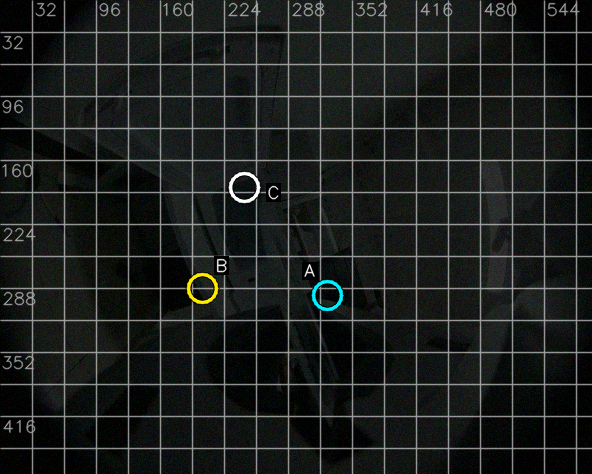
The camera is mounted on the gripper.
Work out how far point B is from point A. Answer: 1.240 meters
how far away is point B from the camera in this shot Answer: 0.262 meters
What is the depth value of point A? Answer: 1.297 meters
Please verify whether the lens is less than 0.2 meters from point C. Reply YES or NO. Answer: NO
